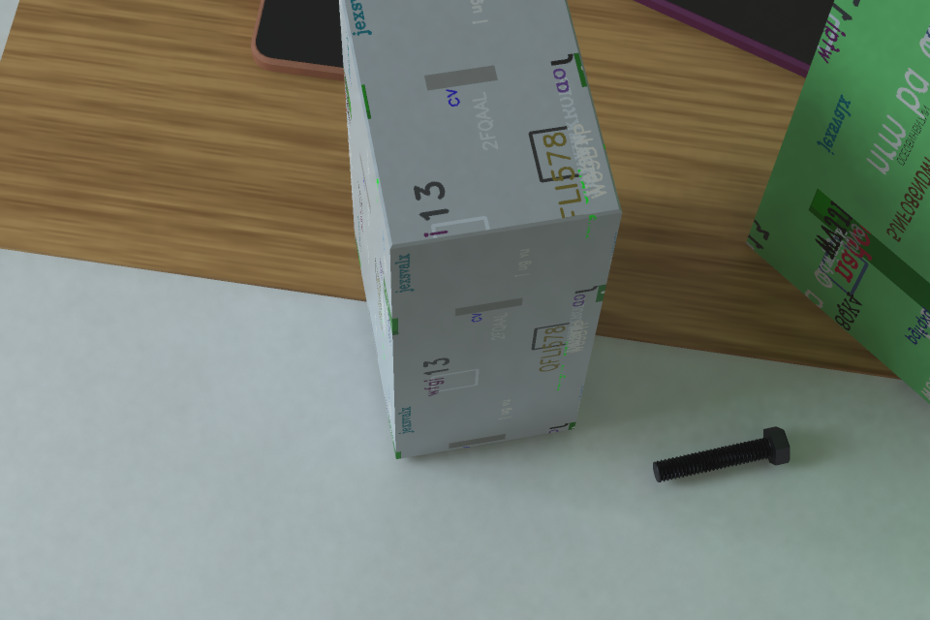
**Tell me if pixel <193, 605> is nearer to the camera than 0.3 m.**
no

**Farther one, the box located at <477, 214> or the bolt located at <727, 456>?**
the bolt

**Does pixel <454, 342> appear closer to the camera than pixel <576, 21> in this picture?**
yes

